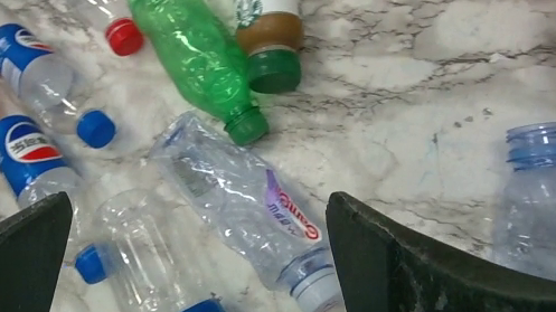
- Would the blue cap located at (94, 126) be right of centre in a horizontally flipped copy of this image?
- yes
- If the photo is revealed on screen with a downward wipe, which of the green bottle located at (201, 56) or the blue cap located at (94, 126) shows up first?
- the green bottle
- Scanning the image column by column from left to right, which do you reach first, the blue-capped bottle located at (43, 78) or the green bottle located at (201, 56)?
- the blue-capped bottle
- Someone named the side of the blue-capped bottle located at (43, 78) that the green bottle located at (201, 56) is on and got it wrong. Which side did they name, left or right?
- left
